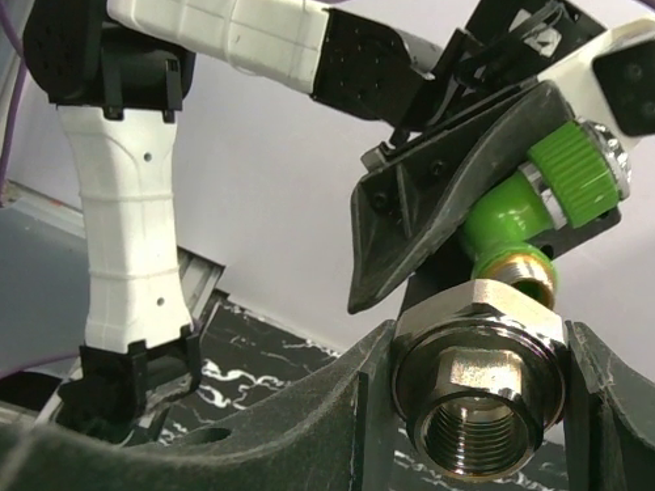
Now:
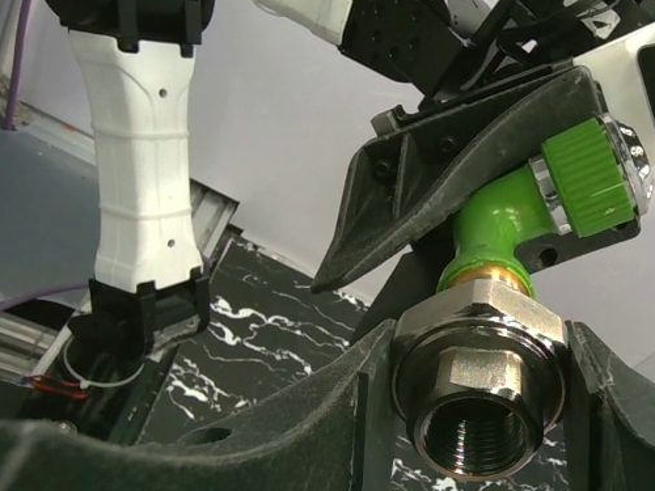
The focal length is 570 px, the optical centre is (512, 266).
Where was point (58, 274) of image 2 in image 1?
[46, 345]
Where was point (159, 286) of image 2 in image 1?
[150, 345]
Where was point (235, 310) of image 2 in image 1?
[224, 373]
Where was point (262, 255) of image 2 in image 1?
[249, 318]
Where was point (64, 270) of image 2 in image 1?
[52, 341]
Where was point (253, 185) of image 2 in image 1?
[237, 249]
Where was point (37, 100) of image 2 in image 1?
[25, 177]
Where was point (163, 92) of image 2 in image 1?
[147, 156]
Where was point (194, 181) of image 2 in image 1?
[180, 245]
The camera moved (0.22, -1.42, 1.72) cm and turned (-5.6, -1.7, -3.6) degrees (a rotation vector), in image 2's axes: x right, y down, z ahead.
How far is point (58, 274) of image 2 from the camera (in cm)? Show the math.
In image 1: (46, 345)
Lens distortion: too large to triangulate
Depth ≈ 57.0 cm
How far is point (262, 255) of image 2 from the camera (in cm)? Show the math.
In image 1: (249, 318)
Lens distortion: small
With the camera's turn undone = (249, 318) rotated by (5.6, 1.7, 3.6) degrees = (269, 246)
Shift in y = 246 - 255 = -9 px, too small to triangulate
Depth ≈ 78.0 cm
